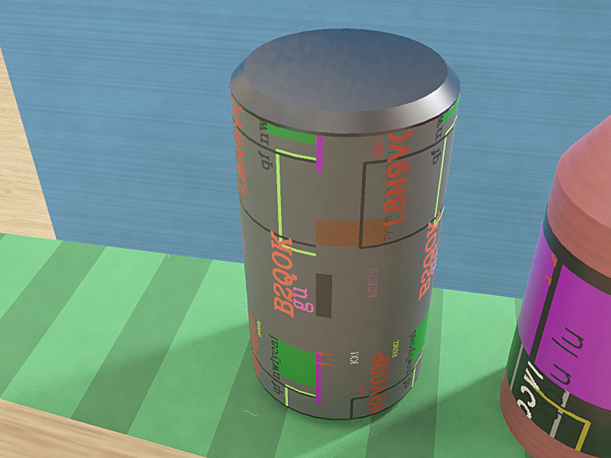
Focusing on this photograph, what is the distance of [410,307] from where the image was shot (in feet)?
0.703

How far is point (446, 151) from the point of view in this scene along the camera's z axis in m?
0.189

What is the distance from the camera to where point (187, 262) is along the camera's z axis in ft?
1.023

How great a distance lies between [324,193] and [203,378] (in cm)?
11.2

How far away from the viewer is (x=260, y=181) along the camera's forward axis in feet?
0.616

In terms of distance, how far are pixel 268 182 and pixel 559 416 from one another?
0.117 metres

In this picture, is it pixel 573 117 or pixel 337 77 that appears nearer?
pixel 337 77

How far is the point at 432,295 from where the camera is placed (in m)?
0.293

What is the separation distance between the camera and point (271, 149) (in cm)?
17.8

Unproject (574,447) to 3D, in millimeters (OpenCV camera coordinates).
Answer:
(85, 69, 212)

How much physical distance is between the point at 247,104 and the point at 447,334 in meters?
0.143

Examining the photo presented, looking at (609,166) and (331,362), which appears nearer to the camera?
(609,166)

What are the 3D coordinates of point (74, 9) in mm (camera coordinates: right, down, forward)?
(-185, -176, 536)

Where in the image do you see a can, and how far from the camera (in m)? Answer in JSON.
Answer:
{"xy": [341, 212], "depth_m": 0.182}

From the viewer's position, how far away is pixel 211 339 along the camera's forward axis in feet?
0.895

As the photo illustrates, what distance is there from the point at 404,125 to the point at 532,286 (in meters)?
0.074

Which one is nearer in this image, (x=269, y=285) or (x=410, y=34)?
(x=269, y=285)

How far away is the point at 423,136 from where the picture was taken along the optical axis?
0.175 m
